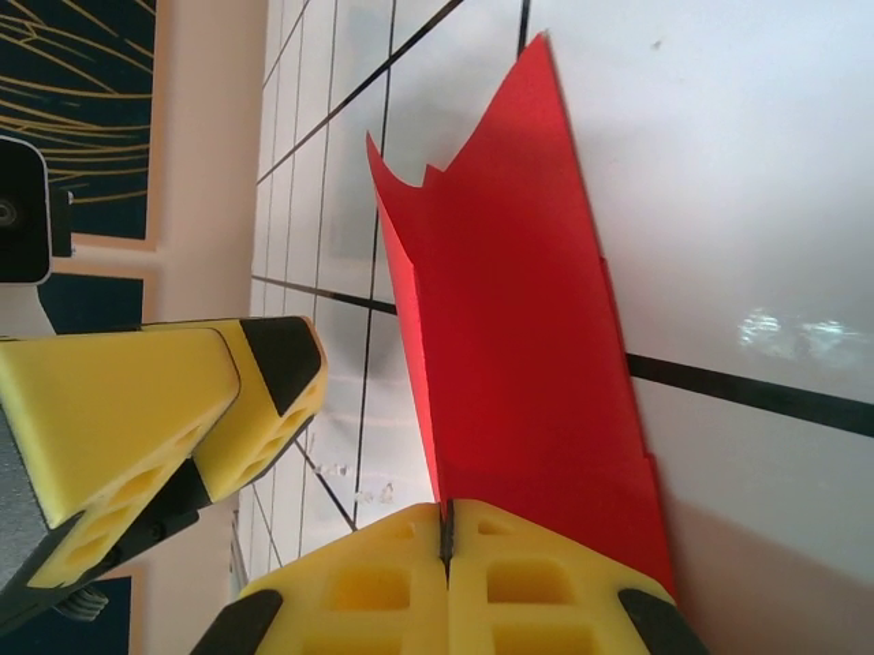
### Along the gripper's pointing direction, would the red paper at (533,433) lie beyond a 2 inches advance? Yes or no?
No

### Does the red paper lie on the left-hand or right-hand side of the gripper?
right

